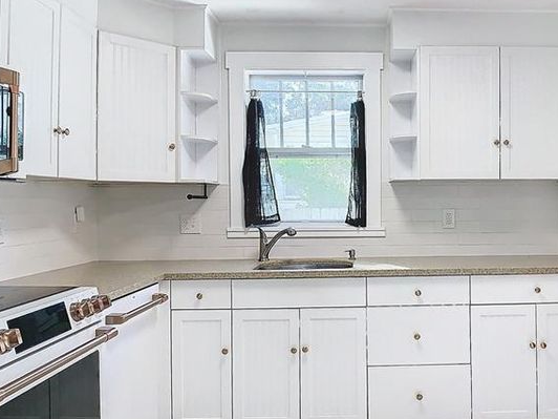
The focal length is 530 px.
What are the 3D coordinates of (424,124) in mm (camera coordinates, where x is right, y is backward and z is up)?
(864, -3061, 503)

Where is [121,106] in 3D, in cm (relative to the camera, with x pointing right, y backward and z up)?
(-82, -301, 55)

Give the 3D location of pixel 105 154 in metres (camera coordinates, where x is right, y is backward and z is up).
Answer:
(-0.88, -2.94, 0.28)

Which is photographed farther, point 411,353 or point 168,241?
point 168,241

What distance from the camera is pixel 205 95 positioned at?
10.8ft

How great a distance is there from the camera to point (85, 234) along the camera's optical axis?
11.2ft

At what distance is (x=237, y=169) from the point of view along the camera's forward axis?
349 cm

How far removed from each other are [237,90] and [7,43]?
56.9 inches

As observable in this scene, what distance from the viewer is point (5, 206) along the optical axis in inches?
105

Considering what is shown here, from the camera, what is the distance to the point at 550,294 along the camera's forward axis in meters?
2.67

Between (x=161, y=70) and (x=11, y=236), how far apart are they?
3.80 ft

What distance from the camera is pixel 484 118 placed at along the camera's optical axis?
3.03 m

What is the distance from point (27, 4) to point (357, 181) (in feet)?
6.42

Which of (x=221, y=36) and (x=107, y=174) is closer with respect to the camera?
(x=107, y=174)

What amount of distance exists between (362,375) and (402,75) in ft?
6.13

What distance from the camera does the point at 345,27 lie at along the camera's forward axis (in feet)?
11.2

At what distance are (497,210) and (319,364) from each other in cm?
154

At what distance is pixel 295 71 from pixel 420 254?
144 cm

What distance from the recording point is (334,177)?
11.5 ft

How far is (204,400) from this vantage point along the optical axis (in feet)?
9.40
